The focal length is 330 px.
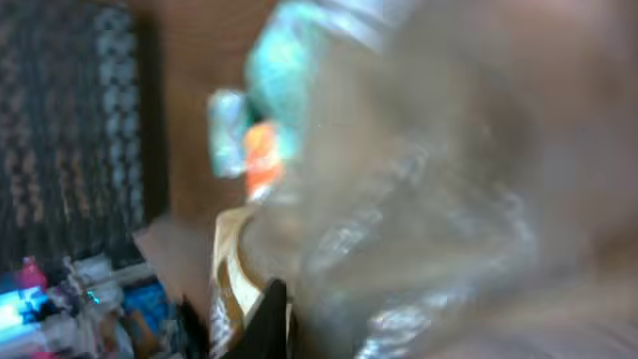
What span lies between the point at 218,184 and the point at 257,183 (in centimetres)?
14.6

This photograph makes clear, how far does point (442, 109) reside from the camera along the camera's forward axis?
183 millimetres

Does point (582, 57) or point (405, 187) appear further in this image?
point (405, 187)

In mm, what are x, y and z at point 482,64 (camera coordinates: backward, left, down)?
(-163, -82, -58)

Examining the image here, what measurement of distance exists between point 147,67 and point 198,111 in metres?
0.12

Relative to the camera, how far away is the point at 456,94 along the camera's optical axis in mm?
176

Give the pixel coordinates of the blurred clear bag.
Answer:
[429,189]

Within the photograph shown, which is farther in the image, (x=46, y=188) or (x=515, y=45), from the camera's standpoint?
(x=46, y=188)

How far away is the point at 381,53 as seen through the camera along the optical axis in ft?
0.68

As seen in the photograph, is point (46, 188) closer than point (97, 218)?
Yes

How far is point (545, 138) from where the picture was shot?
0.15 m

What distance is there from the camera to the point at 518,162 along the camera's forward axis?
158 mm

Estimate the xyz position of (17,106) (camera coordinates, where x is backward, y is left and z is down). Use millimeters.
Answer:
(-363, 342, -83)

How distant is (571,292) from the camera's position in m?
0.15

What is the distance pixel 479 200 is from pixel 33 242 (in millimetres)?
517

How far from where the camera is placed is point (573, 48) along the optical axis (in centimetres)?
13.7

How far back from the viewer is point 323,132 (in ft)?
0.76

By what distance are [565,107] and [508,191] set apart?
45 millimetres
